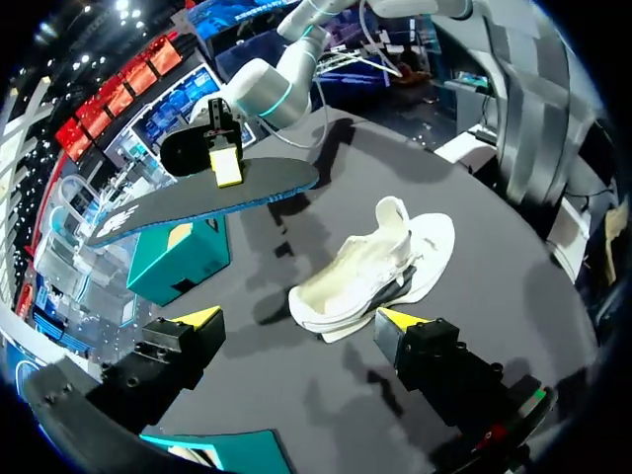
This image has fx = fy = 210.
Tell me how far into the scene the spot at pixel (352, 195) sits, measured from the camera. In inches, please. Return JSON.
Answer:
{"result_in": 18.9}
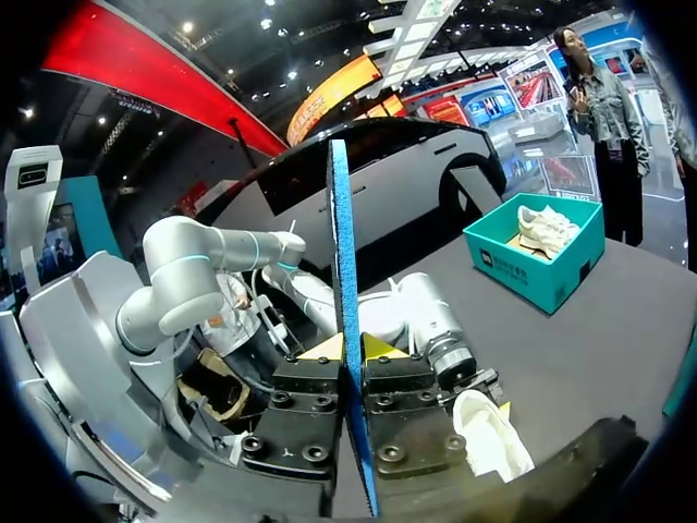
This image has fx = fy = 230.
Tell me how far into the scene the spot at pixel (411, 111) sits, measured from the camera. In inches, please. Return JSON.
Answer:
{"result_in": 212.8}
